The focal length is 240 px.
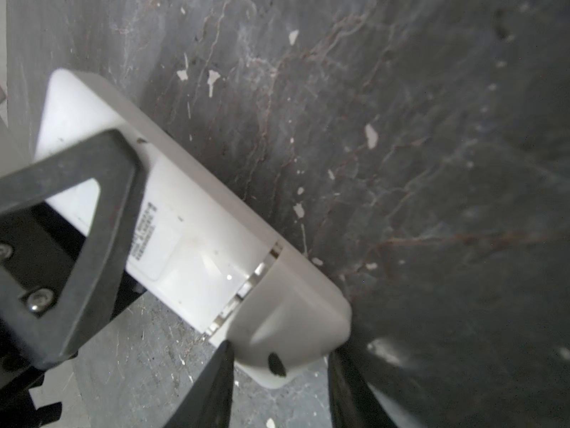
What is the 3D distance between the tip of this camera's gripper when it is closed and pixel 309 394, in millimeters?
33

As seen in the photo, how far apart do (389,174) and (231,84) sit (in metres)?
0.079

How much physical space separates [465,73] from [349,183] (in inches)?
1.58

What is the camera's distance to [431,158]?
0.069 m

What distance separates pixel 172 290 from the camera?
0.091 metres

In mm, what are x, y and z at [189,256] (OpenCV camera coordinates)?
(-34, 14, 84)

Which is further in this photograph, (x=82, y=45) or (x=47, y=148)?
(x=82, y=45)

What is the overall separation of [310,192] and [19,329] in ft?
0.382

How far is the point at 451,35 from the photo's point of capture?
0.062 meters

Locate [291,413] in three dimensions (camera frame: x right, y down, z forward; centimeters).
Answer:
(0.3, 9.3, 11.8)

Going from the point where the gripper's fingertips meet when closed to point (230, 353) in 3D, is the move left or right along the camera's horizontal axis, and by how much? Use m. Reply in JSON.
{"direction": "left", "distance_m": 0.017}

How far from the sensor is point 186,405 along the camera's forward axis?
0.206 feet

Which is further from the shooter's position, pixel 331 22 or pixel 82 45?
pixel 82 45

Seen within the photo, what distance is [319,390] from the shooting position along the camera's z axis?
106 millimetres

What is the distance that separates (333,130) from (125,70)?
0.158m

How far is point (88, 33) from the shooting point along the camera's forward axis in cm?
18.2

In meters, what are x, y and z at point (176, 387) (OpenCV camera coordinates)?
(-0.087, 0.130, 0.190)

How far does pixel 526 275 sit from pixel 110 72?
0.243 meters

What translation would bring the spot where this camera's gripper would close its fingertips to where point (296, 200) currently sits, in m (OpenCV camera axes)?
(0.007, -0.056, 0.003)

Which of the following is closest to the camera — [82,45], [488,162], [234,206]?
[488,162]

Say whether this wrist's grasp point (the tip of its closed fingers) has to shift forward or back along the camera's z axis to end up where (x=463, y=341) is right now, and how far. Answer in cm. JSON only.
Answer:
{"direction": "back", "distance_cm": 2.3}

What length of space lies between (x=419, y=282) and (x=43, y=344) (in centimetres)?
13.3

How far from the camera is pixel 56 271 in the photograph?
91 mm

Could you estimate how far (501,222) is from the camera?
6.2 centimetres

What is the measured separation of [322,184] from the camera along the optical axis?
90 millimetres

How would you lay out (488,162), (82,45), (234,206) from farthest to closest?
(82,45) → (234,206) → (488,162)
